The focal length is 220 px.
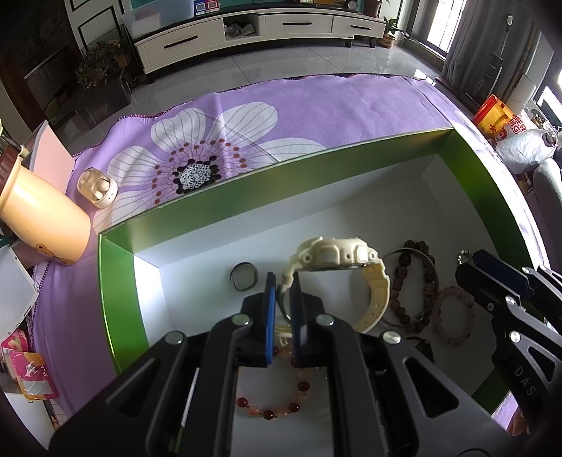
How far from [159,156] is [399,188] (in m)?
0.26

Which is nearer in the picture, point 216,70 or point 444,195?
point 444,195

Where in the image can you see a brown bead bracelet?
(400, 281)

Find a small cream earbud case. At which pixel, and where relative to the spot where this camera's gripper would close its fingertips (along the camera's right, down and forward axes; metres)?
(96, 188), offset (-0.203, -0.073, 0.041)

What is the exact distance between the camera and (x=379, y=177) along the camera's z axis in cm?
16.1

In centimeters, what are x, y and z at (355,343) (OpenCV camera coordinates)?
(2.6, 4.3, 6.4)

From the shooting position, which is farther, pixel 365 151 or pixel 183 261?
pixel 183 261

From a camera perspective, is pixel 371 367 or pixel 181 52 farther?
pixel 181 52

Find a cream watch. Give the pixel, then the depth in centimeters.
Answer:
(333, 258), 10.3 centimeters

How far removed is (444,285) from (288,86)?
306 mm

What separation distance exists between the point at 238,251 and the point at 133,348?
102mm

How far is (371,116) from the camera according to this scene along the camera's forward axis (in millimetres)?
238

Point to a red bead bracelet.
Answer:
(268, 414)

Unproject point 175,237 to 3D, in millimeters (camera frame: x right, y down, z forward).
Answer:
(-66, 9, 123)

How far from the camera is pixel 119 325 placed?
0.253ft

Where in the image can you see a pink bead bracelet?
[453,316]

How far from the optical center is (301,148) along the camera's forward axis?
0.21 meters

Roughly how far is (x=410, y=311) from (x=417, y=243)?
58 millimetres

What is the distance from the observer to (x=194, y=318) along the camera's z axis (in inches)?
5.41

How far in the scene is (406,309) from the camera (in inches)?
5.47

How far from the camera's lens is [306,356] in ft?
0.22

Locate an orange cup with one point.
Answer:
[42,218]

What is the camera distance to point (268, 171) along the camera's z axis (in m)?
0.10
